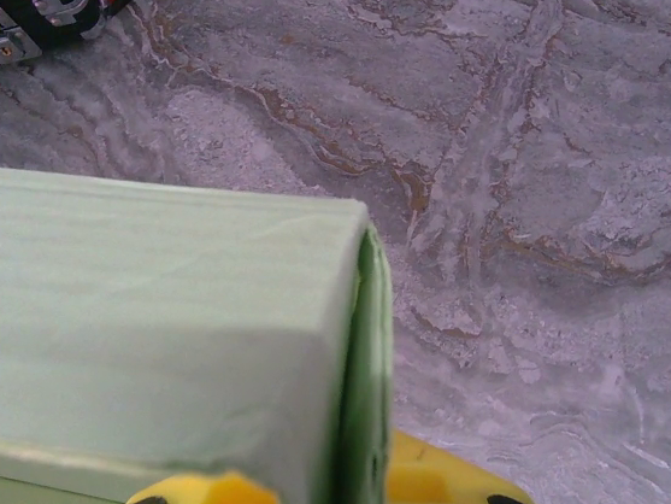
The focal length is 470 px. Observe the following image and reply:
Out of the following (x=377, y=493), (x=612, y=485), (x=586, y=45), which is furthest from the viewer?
(x=586, y=45)

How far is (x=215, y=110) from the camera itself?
0.28m

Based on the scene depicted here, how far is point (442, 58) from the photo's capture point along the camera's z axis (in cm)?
29.5

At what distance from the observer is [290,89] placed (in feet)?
0.95

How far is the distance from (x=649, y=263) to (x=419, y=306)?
136 mm

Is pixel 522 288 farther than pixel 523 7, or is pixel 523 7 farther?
pixel 523 7

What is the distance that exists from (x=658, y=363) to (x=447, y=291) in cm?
12.4

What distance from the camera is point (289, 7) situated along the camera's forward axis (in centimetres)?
29.8

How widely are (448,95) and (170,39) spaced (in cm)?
17.6

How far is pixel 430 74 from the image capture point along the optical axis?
293mm

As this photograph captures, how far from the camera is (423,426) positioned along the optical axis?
25.4cm

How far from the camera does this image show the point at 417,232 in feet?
0.90

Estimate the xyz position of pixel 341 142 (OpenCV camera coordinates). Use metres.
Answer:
(0.003, -0.065, 0.283)

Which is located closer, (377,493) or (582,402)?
(377,493)

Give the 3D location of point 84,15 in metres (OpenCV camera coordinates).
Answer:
(-0.142, -0.134, 0.264)

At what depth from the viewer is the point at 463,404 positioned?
25.7cm

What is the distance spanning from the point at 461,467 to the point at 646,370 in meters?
0.25
